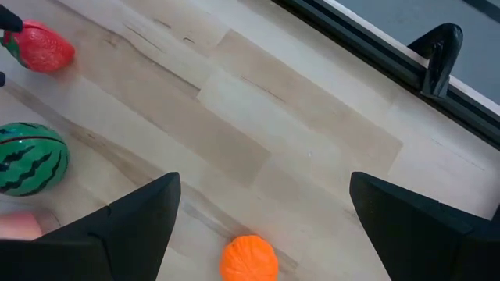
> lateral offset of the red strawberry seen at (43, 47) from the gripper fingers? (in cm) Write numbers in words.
left twenty centimetres
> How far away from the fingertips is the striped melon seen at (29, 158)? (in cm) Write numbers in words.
twenty-one centimetres
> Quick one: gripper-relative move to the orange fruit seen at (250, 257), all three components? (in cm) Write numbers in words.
left one centimetre, then down eleven centimetres, then forward seven centimetres
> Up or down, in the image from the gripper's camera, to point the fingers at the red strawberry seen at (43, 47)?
up
